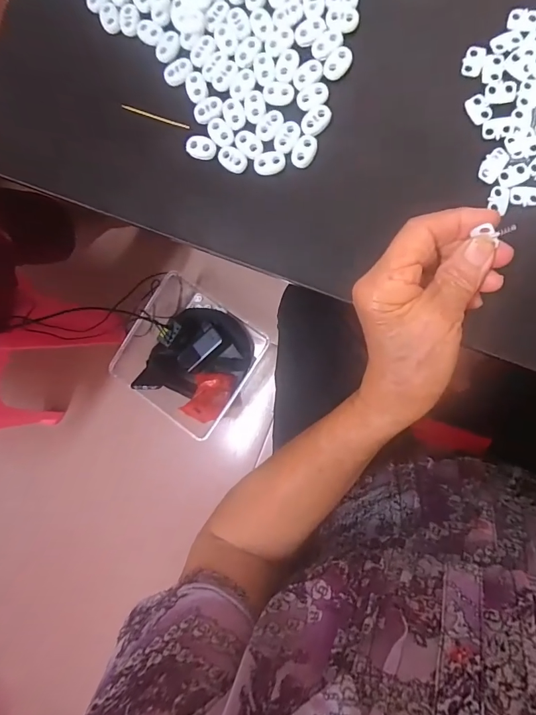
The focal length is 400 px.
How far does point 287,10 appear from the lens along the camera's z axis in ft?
0.92

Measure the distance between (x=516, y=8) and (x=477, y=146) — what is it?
0.303ft

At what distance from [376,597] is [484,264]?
0.677ft

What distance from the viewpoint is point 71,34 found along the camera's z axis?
44.5 cm

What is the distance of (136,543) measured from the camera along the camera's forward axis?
1955 millimetres

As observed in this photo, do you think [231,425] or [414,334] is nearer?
[414,334]

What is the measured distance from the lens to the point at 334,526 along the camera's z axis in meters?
0.36

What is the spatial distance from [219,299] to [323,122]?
79.2 centimetres

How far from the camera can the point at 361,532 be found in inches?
13.18

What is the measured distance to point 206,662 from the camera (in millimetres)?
230

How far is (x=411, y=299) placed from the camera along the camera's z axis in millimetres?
212

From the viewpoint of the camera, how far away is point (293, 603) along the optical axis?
26.6 centimetres

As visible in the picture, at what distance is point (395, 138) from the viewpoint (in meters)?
0.27

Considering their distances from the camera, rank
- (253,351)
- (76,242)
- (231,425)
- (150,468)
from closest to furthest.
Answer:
(76,242), (253,351), (231,425), (150,468)

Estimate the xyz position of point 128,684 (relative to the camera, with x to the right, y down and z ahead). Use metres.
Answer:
(-0.077, 0.180, 0.229)

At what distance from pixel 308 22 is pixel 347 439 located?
289 millimetres

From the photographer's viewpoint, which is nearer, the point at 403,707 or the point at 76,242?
the point at 403,707

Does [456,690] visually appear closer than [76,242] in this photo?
Yes

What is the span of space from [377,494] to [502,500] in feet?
0.33

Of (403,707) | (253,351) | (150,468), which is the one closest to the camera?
(403,707)

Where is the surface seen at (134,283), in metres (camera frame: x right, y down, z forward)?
(-0.373, -0.208, 1.150)

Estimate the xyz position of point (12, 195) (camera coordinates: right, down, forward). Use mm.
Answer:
(-414, -263, 667)

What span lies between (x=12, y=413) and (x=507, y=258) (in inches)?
48.03
